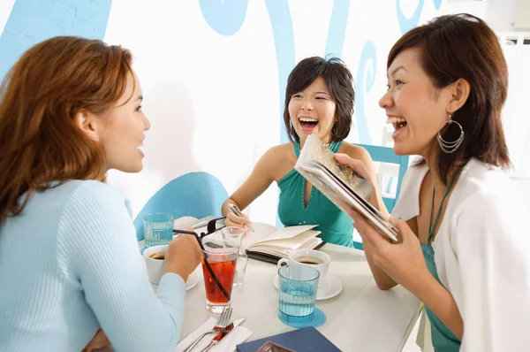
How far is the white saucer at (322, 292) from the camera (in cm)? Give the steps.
Opposite edges: (274, 287), (343, 288)
True span: about 16.9 cm
Span in pixels = sqrt((343 - 274)^2 + (288 - 287)^2) = 69 px
Focal length: about 390 px
Distance from the camera = focal length * true span / span in pixels = 390 * 16.9 / 69 = 95.5 cm
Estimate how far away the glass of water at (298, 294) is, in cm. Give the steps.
Opposite edges: (298, 264), (298, 323)
True span: about 12.6 cm
Span in pixels = 323 - 264 = 59 px
Distance from the camera = focal length * true span / span in pixels = 390 * 12.6 / 59 = 83.3 cm
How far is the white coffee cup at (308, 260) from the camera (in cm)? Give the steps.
Opposite edges: (278, 260), (324, 283)
True span: about 12.4 cm
Span in pixels = sqrt((324 - 278)^2 + (283 - 260)^2) = 51 px
Distance from the camera = focal length * true span / span in pixels = 390 * 12.4 / 51 = 94.8 cm
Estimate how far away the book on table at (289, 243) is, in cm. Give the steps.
Opposite edges: (244, 240), (323, 243)
True span: about 23.7 cm
Span in pixels = sqrt((323 - 244)^2 + (243 - 240)^2) = 79 px
Distance from the camera = focal length * true span / span in pixels = 390 * 23.7 / 79 = 117.0 cm
